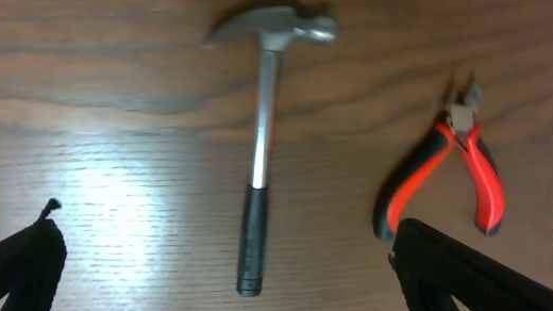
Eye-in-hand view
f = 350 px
If a bug swapped left and right in a detector, which object would it wrongly call the left one, the pliers seen at (456, 129) or the black handle seen at (251, 262)? the pliers
Which is nearer to bumping into the top border of the picture: the black handle seen at (251, 262) or the pliers seen at (456, 129)? the pliers
If I'm facing the camera, should I look to my right or left of the pliers seen at (456, 129) to find the black handle seen at (251, 262)? right
